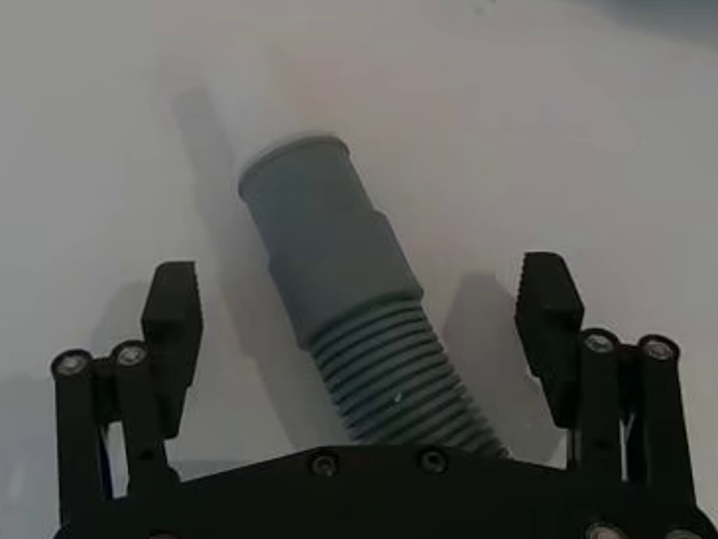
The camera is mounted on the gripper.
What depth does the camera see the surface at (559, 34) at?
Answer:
20.1 cm from the camera.
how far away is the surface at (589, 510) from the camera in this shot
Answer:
It's 11.3 cm away.
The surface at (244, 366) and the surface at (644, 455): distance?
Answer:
Around 8.1 cm.
